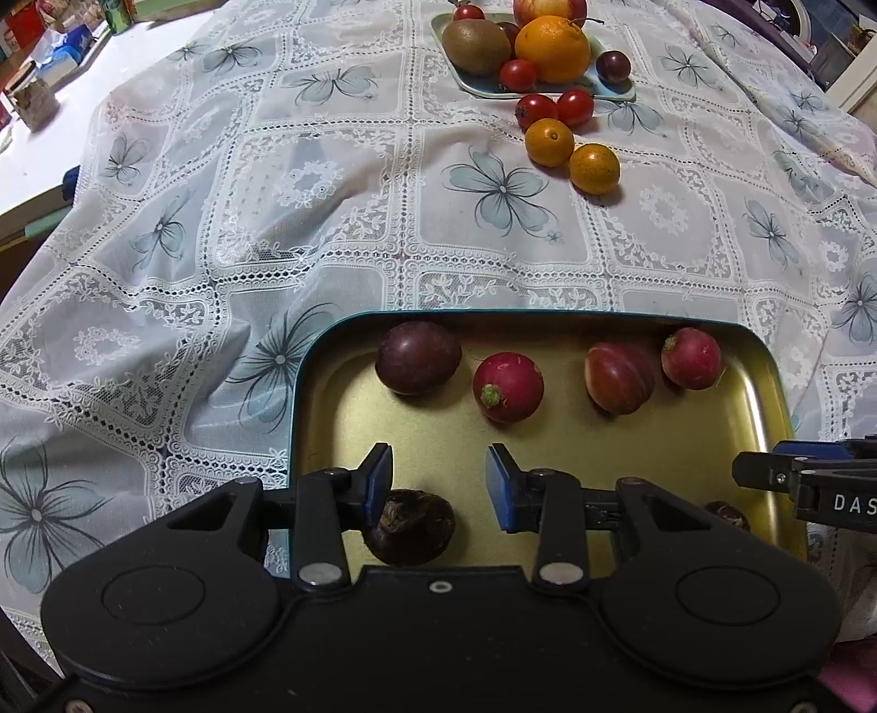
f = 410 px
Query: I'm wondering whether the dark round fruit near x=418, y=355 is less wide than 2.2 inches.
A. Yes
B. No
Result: A
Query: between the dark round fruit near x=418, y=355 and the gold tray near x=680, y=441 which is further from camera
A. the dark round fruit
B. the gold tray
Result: B
